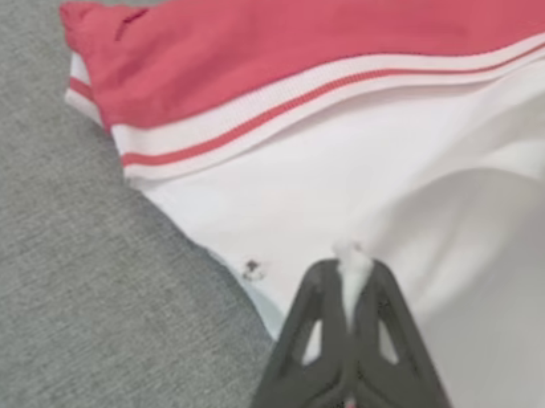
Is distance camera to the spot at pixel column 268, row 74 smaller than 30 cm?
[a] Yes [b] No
[a]
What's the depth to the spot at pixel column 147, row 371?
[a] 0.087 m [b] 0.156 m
[b]
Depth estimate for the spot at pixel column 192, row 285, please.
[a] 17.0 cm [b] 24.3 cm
[a]
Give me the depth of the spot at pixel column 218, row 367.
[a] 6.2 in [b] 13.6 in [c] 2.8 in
[a]
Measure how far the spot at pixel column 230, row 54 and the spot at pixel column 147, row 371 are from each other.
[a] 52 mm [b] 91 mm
[b]
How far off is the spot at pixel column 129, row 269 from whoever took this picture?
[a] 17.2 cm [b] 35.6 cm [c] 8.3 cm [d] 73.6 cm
[a]
